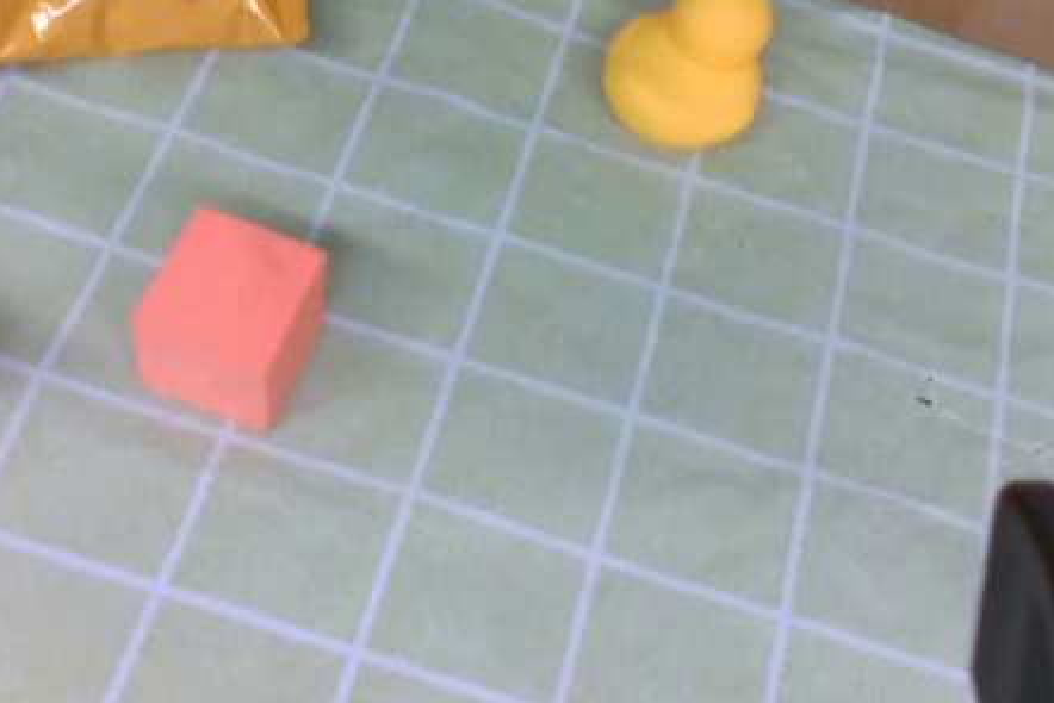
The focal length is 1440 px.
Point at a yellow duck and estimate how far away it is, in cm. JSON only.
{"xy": [680, 65], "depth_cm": 41.3}
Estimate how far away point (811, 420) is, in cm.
38.5
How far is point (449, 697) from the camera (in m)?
0.33
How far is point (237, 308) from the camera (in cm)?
33.8
